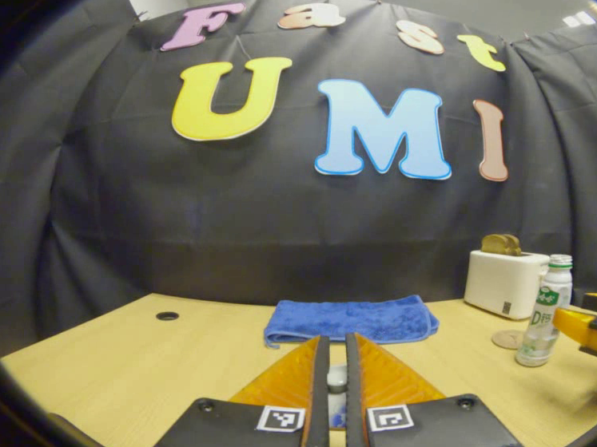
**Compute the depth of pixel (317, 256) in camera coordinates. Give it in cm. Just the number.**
62.5

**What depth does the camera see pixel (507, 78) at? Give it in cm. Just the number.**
61.0

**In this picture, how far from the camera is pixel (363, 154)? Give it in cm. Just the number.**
61.7

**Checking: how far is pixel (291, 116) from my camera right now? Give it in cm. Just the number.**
63.0

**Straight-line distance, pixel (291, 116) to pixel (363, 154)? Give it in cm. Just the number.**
22.5

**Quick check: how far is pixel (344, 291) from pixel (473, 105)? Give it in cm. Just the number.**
79.8

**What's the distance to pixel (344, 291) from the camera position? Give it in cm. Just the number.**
62.8

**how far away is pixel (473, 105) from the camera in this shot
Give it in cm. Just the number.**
61.7

